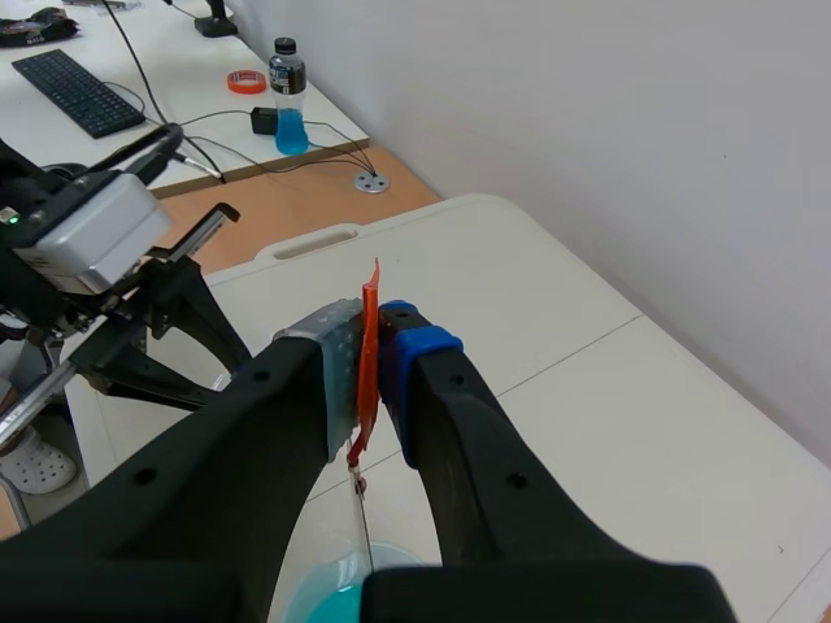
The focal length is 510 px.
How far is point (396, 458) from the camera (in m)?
0.425
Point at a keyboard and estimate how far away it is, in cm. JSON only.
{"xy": [79, 87], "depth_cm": 113.1}
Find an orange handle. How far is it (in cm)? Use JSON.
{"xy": [370, 357], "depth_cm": 12.0}
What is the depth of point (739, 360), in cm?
65.0
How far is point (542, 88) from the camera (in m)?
0.745
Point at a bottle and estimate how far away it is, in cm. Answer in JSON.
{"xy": [290, 99], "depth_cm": 100.5}
